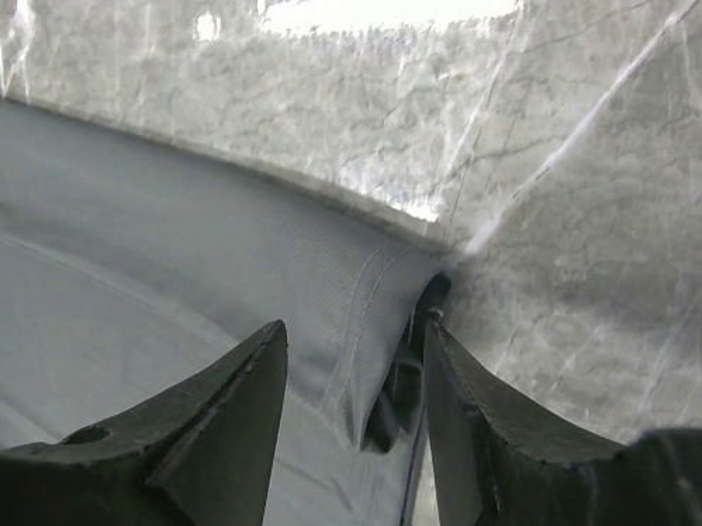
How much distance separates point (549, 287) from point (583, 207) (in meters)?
0.026

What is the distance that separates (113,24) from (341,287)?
137 millimetres

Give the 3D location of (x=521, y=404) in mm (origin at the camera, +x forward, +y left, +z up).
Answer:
(89, -28, -23)

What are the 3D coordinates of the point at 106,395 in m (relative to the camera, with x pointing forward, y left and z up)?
(0.337, 0.147, -0.080)

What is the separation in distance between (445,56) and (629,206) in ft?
0.204

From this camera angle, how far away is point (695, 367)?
141 mm

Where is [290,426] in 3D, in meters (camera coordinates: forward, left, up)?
(0.246, 0.027, -0.073)

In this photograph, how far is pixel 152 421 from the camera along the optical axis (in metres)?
0.083

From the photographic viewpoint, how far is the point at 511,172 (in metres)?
0.150

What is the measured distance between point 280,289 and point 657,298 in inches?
5.05

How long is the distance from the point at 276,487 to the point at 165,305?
0.103 meters

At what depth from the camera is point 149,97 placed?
220mm

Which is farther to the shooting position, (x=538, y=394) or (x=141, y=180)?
(x=141, y=180)

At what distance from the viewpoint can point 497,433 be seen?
7.4 centimetres

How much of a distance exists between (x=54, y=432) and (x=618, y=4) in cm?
43.5

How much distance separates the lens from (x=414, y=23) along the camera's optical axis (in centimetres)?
15.0

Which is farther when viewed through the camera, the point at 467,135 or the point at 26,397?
the point at 26,397

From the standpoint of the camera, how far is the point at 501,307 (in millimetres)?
167

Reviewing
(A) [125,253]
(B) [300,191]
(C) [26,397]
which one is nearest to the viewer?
(B) [300,191]

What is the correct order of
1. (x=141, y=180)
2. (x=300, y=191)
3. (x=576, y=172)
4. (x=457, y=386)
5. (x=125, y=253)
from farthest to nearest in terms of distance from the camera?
(x=125, y=253) → (x=141, y=180) → (x=300, y=191) → (x=576, y=172) → (x=457, y=386)

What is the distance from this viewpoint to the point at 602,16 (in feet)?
0.410

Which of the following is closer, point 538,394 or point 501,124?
point 501,124

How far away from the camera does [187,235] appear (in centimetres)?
23.2
